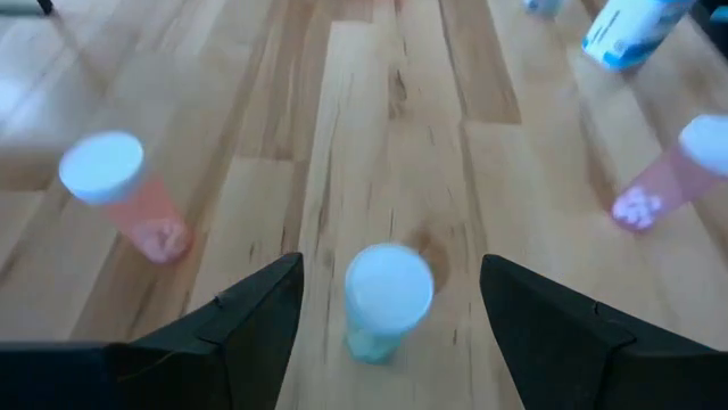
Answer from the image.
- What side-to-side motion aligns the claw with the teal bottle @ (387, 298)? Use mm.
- From here, 4 millimeters left.
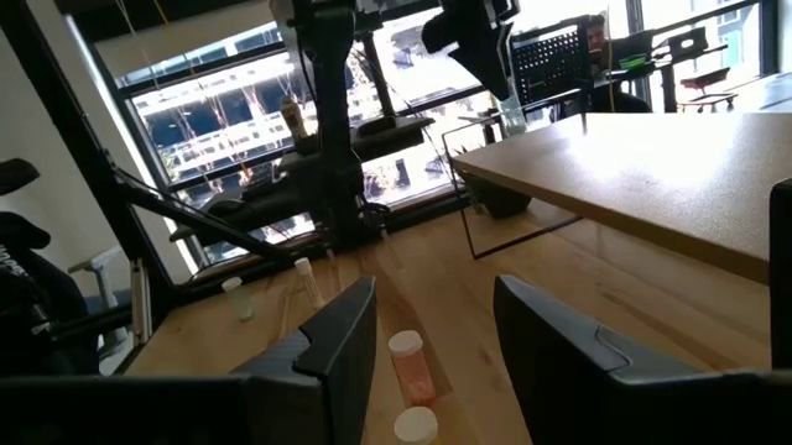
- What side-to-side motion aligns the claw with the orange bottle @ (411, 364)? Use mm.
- From here, 5 millimeters left.
